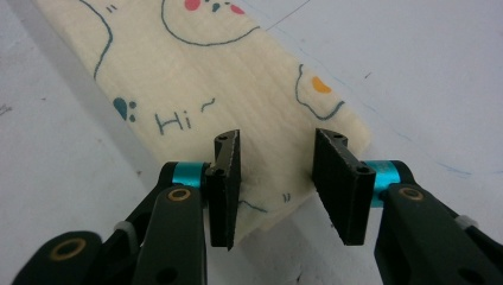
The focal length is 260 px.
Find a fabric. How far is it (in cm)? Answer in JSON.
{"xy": [198, 78], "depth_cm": 10.2}
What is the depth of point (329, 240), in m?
0.106
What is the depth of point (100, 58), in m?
0.117
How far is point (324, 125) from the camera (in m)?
0.095
